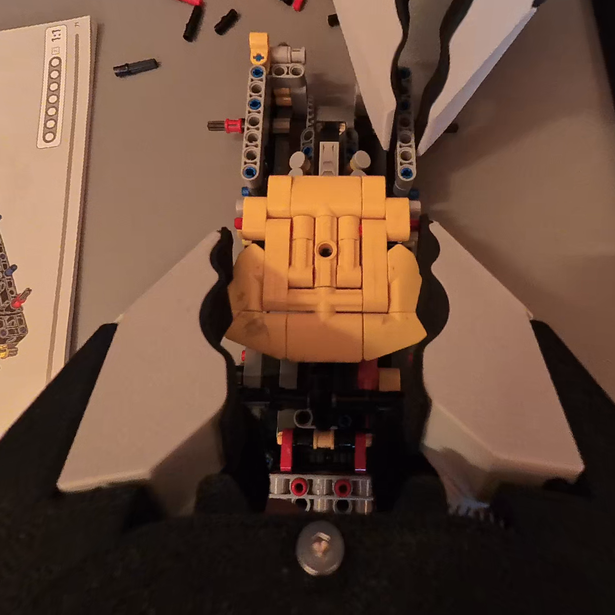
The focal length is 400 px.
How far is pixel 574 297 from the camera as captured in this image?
0.18m

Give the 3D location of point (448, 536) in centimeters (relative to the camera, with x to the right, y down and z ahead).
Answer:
(1.8, 2.8, 5.3)

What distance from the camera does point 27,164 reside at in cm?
22.1

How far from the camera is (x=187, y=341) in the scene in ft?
0.29

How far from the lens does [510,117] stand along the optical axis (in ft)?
0.64

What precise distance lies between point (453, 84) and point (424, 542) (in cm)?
13.8

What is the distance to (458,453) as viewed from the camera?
0.225ft

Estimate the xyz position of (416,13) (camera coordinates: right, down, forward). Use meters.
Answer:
(0.063, -0.171, 0.211)

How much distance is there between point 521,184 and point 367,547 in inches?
7.61

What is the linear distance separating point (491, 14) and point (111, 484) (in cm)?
15.4

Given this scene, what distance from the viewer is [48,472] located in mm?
67

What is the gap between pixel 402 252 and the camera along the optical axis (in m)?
0.13

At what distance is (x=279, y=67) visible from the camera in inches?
6.86

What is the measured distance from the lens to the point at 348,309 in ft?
0.42

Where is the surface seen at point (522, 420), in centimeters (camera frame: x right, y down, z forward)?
(3.8, 1.9, 7.0)

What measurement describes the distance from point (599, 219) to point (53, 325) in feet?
0.88

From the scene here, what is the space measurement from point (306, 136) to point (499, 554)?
0.17 meters
